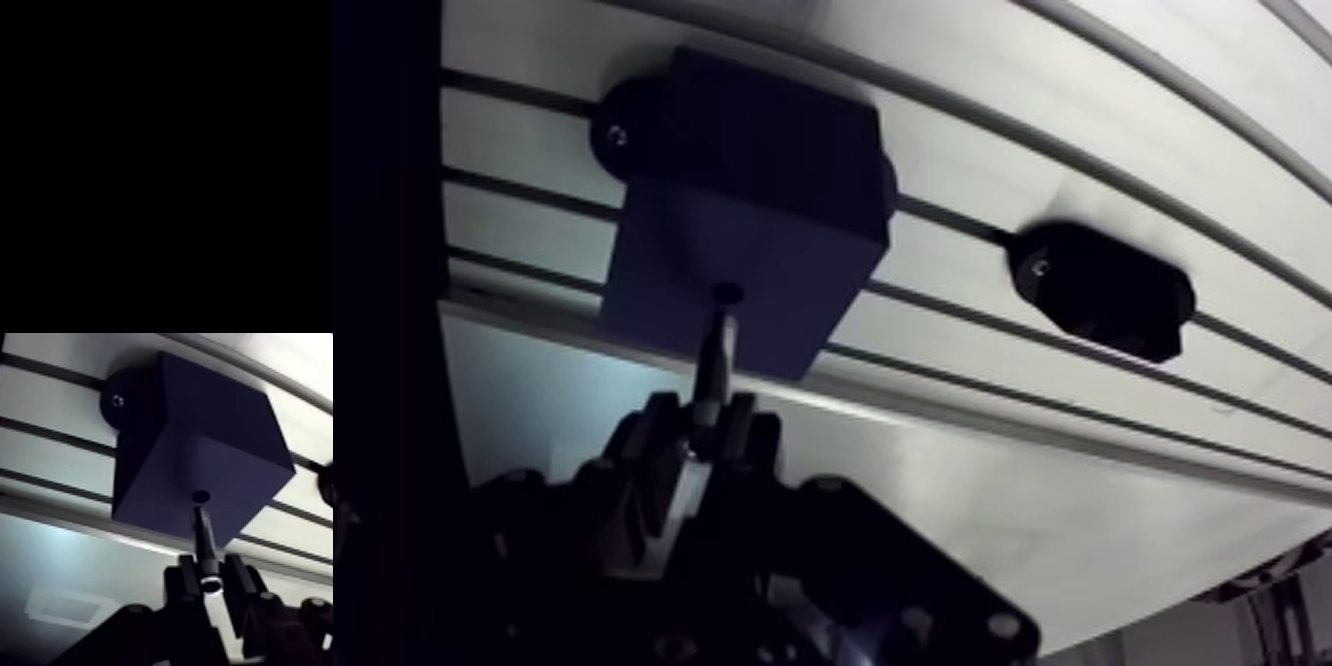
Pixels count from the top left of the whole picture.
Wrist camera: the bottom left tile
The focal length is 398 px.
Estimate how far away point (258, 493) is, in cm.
20.3
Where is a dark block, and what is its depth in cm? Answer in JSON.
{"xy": [204, 445], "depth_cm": 17.9}
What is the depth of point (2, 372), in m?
0.219
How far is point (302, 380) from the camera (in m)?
0.218
